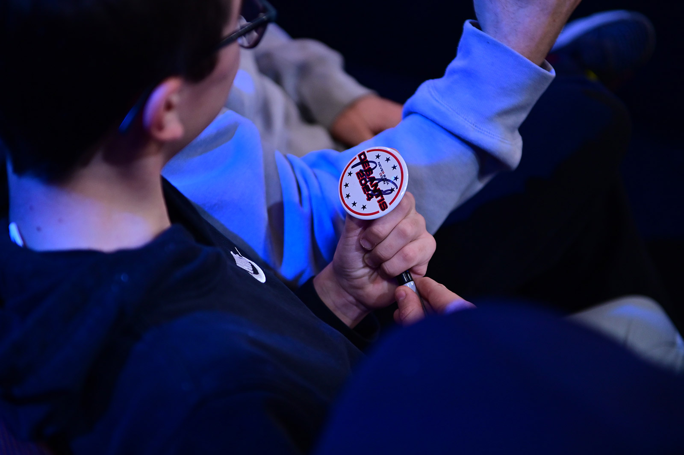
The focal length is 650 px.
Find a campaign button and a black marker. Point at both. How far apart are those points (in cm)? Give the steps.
Campaign button: at (373, 182), depth ≈ 62.4 cm
Black marker: at (412, 286), depth ≈ 64.5 cm
Offset across the image ≈ 10.9 cm
Depth offset = 64.5 - 62.4 = 2.1 cm
Straight-line distance = √(offset across the image² + depth offset²) = √(10.9² + 2.1²) = 11.1 cm
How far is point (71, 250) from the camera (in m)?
0.479
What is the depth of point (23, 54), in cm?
43.1
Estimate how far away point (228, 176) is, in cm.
72.0
